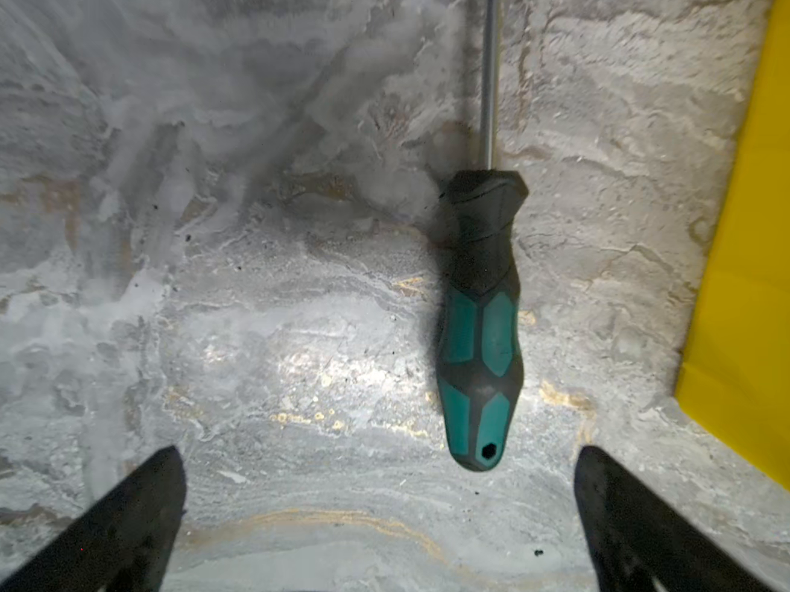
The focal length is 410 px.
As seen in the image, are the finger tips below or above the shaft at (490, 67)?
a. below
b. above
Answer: a
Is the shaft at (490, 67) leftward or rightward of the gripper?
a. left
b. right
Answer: b
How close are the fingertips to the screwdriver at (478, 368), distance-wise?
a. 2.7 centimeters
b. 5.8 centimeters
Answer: b
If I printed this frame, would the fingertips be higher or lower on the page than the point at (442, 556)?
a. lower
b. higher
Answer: b
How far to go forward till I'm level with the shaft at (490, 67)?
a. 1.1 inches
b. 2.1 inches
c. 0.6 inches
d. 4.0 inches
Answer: d
